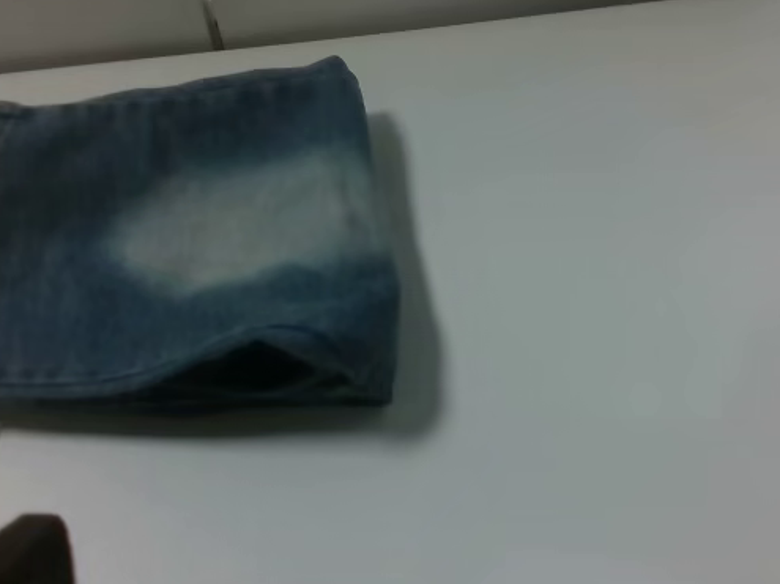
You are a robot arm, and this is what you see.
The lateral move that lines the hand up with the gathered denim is 13 centimetres to the left.
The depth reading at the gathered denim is 50 centimetres.
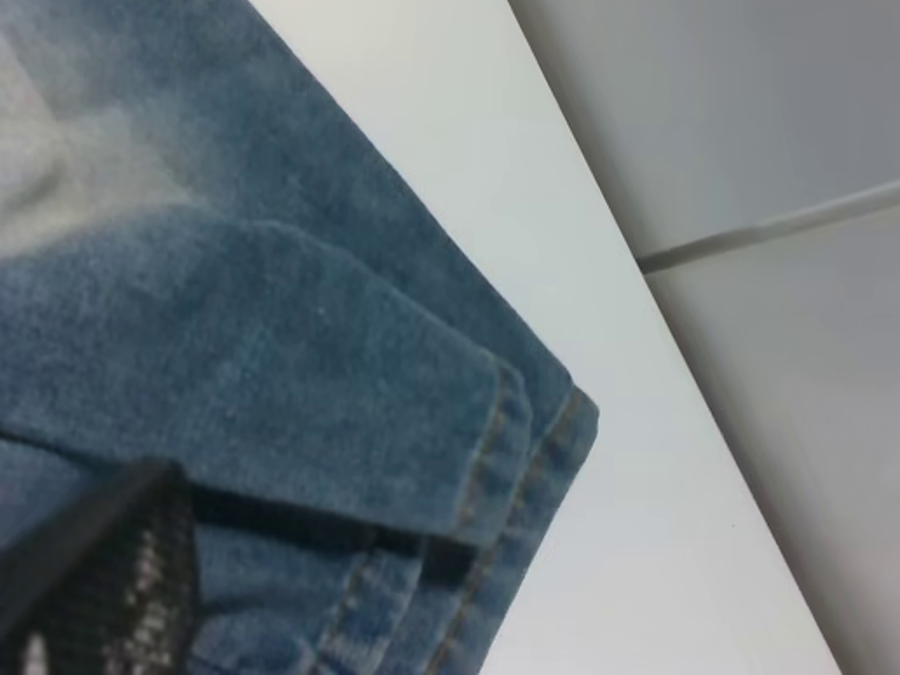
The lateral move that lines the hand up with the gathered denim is 8 centimetres to the left.
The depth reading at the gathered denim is 24 centimetres.
